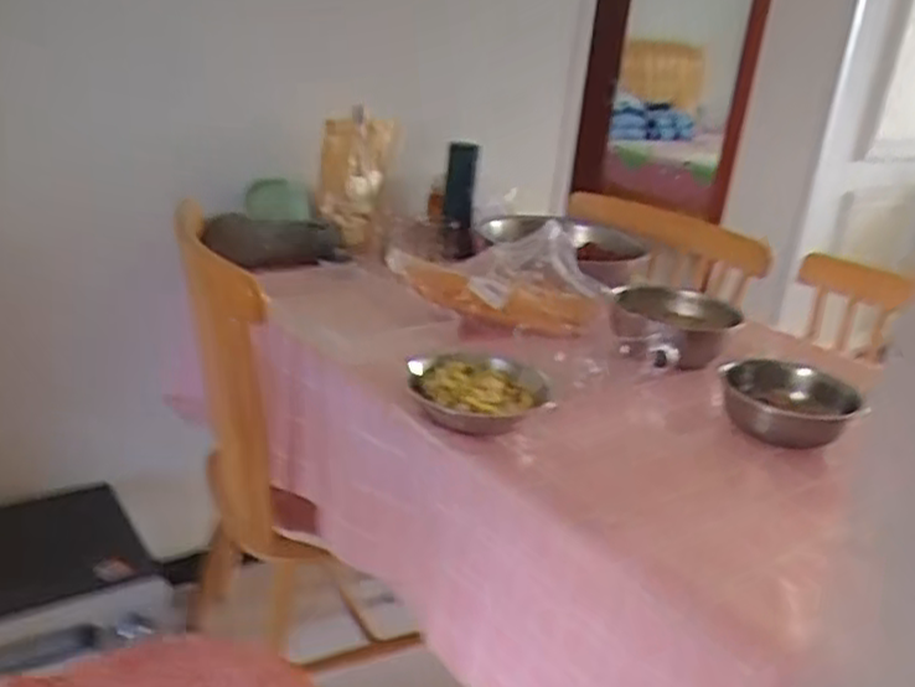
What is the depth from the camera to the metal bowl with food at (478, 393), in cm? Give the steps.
Opposite edges: (409, 392), (551, 392)
True size across the line of sight ~ 17.3 cm
Size in the image = 551 - 409 = 142 px
Focal length ~ 840 px
Distance from the camera = focal length * true size / size in the image = 840 * 17.3 / 142 = 102.3 cm
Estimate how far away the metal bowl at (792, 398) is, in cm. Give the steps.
Opposite edges: (720, 382), (865, 408)
True size across the line of sight ~ 18.9 cm
Size in the image = sqrt((865 - 720)**2 + (408 - 382)**2) = 147 px
Distance from the camera = focal length * true size / size in the image = 840 * 18.9 / 147 = 108.0 cm
